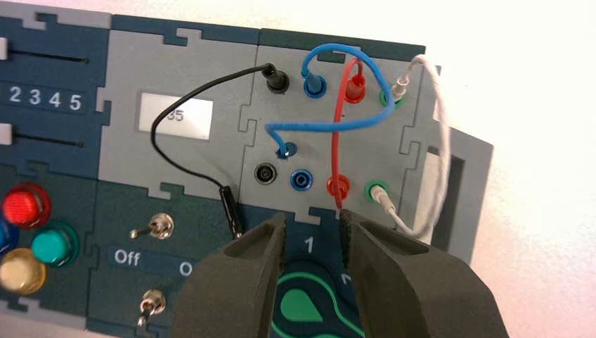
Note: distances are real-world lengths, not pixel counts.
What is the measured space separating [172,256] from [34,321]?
12.6cm

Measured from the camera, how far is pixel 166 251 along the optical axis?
19.8cm

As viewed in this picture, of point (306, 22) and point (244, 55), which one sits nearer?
point (244, 55)

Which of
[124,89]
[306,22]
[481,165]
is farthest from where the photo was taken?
[306,22]

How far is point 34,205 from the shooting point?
0.200 meters

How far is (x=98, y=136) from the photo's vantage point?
7.80 inches

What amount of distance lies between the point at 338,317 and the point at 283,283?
0.036 metres

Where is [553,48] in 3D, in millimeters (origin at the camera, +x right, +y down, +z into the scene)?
(186, -88, 214)

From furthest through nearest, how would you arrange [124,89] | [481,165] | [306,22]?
[306,22] > [124,89] > [481,165]

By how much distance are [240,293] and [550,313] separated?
0.273 m

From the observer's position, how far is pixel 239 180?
0.621 ft

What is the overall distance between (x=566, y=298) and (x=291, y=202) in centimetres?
22.4

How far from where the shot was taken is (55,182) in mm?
204

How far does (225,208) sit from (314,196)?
55 millimetres

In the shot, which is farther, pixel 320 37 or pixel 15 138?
pixel 15 138

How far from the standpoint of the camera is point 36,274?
0.675ft

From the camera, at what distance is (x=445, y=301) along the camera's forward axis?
0.225 feet

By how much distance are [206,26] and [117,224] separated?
0.143 meters

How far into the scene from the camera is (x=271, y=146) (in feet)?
0.609

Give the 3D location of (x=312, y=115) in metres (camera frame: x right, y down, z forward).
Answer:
(0.010, -0.033, 0.181)

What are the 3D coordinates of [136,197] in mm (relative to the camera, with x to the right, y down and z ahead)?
(-106, 18, 198)

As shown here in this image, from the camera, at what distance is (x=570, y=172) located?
8.50 inches

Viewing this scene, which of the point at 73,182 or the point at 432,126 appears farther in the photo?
the point at 73,182
